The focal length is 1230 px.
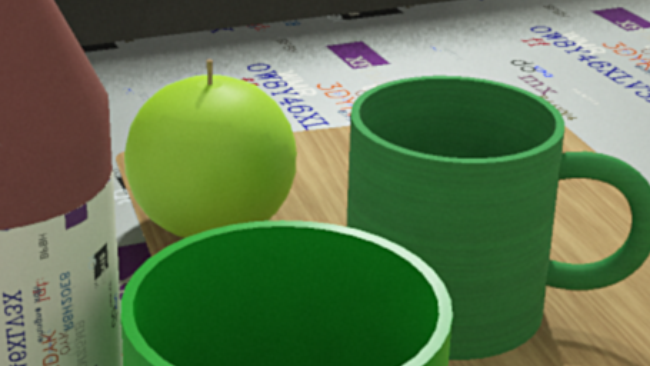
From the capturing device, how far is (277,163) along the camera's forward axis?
1.600ft

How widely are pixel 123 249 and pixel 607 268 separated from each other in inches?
7.61

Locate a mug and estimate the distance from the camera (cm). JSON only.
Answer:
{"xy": [482, 200], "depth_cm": 41.4}

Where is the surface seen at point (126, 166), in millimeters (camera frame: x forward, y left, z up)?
(498, 81, 7)

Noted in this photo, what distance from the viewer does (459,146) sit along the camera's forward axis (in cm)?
48.4

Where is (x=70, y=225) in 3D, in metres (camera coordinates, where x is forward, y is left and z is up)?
(0.299, 0.062, -0.010)

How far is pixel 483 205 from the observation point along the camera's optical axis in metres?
0.415

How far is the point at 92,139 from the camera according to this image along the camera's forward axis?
297 millimetres

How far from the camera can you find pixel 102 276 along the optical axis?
316 millimetres

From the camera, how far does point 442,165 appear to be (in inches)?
16.07

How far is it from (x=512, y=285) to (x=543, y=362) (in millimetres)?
32

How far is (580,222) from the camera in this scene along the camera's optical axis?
53.6 centimetres

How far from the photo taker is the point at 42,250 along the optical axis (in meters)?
0.295
